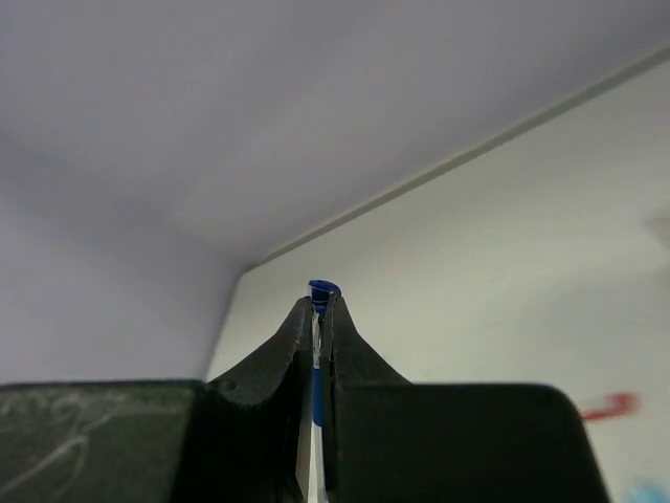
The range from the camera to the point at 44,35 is 55 centimetres.
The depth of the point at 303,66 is 52 centimetres.
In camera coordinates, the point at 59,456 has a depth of 3 centimetres.
